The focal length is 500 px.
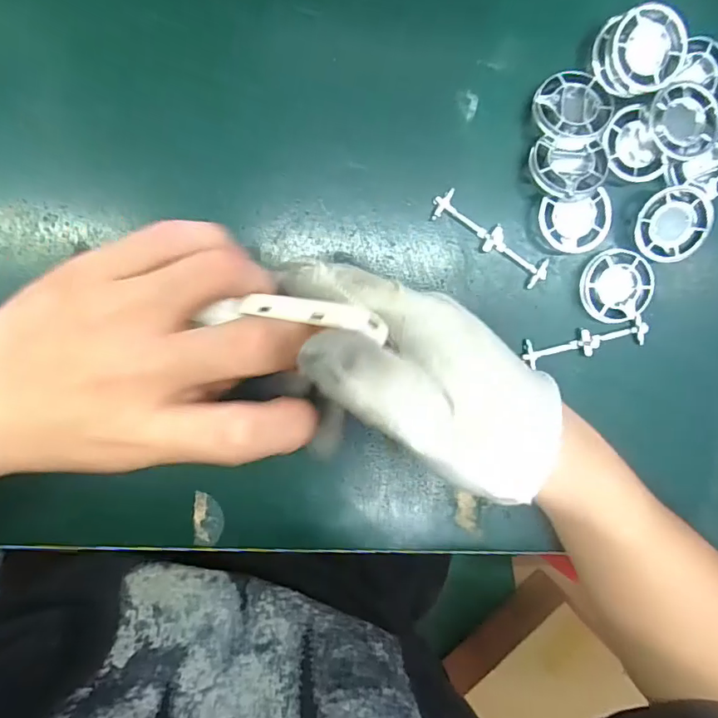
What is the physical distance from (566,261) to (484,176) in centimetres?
6.5

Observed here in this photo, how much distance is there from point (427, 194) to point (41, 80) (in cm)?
20.2

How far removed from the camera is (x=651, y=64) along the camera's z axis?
0.249 metres

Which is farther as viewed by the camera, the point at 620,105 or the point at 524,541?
the point at 524,541

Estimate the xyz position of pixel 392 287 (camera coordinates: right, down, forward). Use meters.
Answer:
(0.013, -0.029, 0.199)

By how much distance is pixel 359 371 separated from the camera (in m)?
0.155

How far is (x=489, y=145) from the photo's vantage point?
26.2 centimetres

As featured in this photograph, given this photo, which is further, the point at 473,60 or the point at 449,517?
the point at 449,517

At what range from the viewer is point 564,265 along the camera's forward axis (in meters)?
0.275

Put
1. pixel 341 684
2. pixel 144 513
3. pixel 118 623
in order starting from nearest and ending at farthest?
pixel 341 684 → pixel 144 513 → pixel 118 623

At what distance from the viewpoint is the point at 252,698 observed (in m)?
0.268

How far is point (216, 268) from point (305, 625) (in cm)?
20.5

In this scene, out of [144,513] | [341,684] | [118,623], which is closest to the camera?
[341,684]

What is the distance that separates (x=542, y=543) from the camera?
11.20 inches

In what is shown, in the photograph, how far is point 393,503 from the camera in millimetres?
288

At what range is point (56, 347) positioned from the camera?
0.173 m

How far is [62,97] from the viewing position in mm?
253

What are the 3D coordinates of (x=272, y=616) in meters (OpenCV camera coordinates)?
(-0.049, 0.146, 0.286)

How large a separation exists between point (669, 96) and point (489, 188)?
0.323 feet

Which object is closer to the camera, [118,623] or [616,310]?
[616,310]

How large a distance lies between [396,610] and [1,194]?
377mm

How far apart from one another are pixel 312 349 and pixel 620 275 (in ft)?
0.664

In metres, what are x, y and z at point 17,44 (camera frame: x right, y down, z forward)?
(-0.166, -0.153, 0.244)
